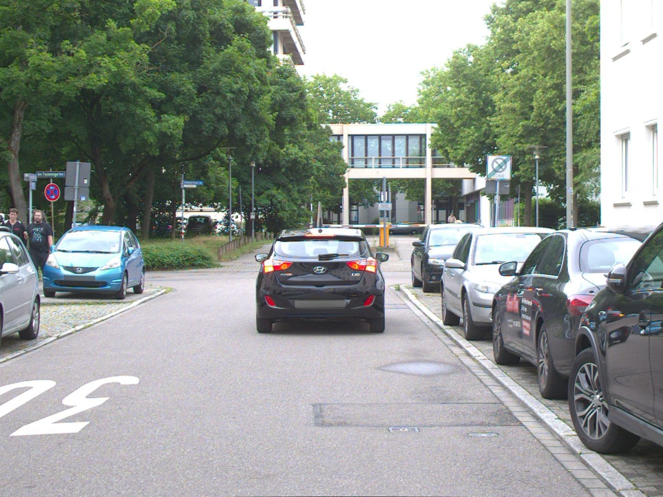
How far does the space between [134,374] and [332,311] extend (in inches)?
170

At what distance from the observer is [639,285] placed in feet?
28.0

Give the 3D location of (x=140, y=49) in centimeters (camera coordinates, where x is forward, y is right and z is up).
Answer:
(5168, -696, 722)

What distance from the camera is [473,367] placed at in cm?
1486

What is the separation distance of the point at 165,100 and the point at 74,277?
23943 mm

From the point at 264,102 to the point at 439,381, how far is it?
135ft

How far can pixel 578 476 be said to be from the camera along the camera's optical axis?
857 centimetres

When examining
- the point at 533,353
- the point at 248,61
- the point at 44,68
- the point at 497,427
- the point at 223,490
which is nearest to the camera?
the point at 223,490

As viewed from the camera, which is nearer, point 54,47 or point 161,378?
point 161,378

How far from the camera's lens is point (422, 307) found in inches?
998

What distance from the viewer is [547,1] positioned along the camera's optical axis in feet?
240

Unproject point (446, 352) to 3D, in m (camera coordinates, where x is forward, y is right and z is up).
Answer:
(16.58, 1.34, -1.21)

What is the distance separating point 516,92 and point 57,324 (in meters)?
53.0

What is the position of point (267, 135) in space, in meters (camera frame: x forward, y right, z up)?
(53.98, -2.45, 4.27)

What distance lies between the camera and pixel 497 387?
525 inches

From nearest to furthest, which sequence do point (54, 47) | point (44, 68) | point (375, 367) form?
point (375, 367), point (44, 68), point (54, 47)

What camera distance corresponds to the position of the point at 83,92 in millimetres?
46691

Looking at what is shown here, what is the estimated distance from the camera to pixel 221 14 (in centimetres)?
5401

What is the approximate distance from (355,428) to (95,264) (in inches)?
766

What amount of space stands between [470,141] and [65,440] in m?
65.4

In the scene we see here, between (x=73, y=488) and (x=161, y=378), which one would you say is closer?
(x=73, y=488)

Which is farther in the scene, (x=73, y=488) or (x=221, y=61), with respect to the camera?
(x=221, y=61)

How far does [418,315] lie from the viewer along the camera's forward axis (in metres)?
23.0
